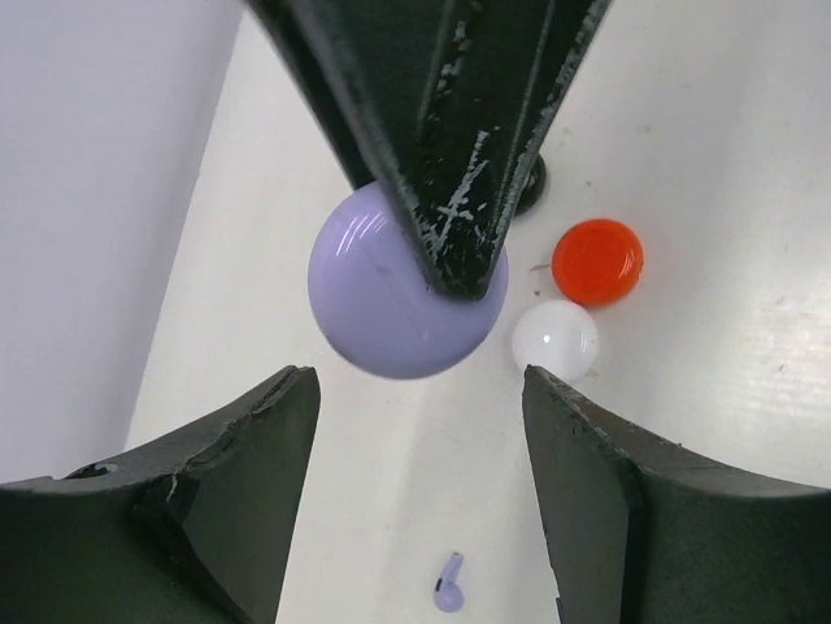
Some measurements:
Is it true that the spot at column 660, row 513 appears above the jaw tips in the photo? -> no
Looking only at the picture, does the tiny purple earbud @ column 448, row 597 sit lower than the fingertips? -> yes
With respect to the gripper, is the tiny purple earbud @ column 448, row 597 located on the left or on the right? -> right
